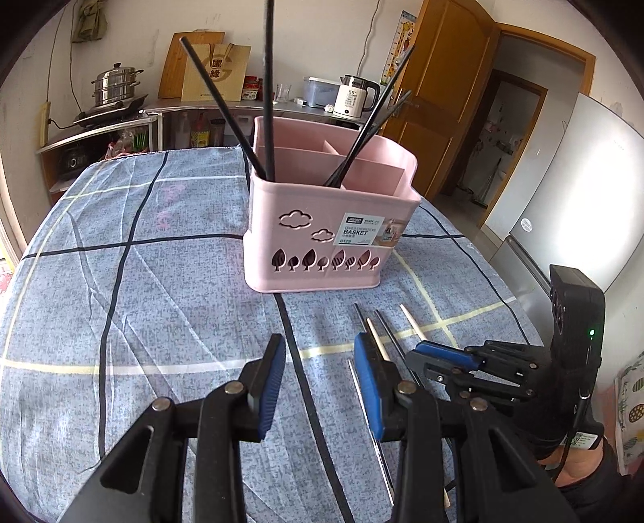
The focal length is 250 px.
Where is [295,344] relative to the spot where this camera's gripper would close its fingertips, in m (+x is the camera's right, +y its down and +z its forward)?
(-0.018, 0.020, 0.066)

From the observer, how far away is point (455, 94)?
42.59 inches

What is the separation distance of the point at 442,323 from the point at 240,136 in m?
0.262

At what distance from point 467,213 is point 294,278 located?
3.243m

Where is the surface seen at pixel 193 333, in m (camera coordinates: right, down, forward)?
(-0.099, 0.045, 0.176)

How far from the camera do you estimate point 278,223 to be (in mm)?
182

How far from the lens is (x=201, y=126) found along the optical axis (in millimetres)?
1081

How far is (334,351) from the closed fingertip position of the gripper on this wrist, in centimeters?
7.5

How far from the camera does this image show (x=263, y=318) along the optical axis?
0.673 ft

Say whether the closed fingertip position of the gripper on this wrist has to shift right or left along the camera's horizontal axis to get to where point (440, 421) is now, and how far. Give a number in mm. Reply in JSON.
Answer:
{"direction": "right", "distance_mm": 37}

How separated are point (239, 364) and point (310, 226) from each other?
0.119 meters

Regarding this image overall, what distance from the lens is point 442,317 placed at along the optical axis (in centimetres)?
25.6

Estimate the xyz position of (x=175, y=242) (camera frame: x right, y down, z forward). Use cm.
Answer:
(-15.7, -3.8, 23.9)

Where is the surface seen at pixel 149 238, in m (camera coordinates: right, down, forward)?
(-0.194, -0.044, 0.235)

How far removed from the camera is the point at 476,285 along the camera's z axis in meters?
0.319

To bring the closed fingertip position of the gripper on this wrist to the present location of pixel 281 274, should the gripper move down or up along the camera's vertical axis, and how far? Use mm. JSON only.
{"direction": "up", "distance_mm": 36}

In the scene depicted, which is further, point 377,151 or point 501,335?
point 501,335

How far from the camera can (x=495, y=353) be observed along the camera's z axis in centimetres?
16.0

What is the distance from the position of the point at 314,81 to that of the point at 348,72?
1.210 ft

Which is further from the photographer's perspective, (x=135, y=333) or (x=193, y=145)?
(x=193, y=145)

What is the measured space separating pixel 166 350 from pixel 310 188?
0.162m

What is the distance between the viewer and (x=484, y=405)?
0.062 m

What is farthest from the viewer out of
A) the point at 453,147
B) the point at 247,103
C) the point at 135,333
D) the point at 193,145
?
the point at 453,147

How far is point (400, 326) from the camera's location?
233 mm

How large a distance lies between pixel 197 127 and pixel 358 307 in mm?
1396

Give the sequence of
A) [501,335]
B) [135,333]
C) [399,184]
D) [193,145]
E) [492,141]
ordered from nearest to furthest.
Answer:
[135,333], [399,184], [501,335], [193,145], [492,141]
